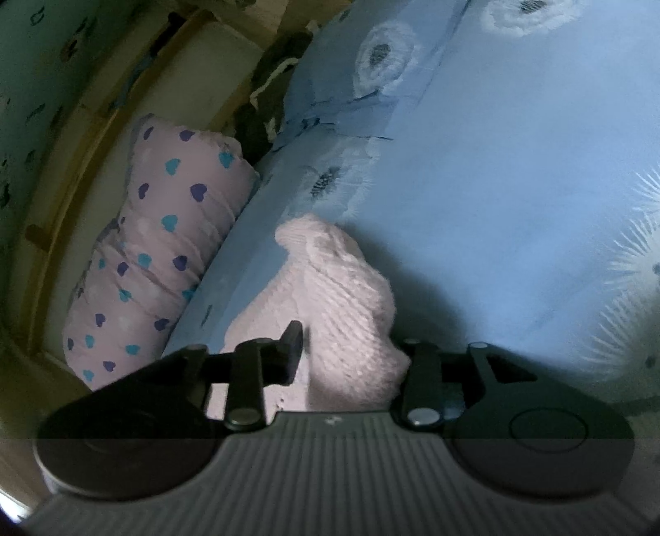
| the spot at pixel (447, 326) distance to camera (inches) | 4.8 |
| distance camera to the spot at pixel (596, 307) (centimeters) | 7.1 |
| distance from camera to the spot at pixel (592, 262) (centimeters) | 7.8 |
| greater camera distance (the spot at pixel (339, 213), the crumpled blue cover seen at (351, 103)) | crumpled blue cover seen at (351, 103) |
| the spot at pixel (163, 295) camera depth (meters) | 0.693 |
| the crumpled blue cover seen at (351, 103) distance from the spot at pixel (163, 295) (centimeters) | 63.3 |
